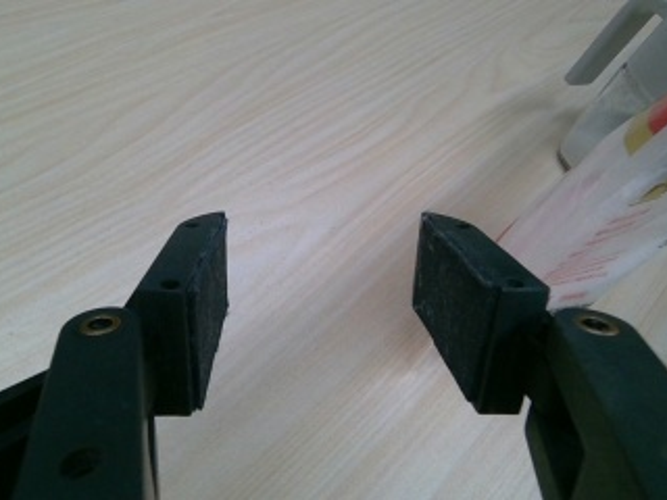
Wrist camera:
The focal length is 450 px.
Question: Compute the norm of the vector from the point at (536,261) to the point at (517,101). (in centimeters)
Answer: Looks like 23.7 centimeters.

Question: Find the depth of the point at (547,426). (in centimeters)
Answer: 7.7 centimeters, roughly.

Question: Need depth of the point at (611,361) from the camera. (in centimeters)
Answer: Around 6.8 centimeters.

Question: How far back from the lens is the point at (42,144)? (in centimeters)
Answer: The depth is 23.8 centimeters.

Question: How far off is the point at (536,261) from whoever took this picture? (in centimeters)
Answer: Looks like 15.4 centimeters.

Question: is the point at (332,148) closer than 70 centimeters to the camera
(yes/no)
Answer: Yes

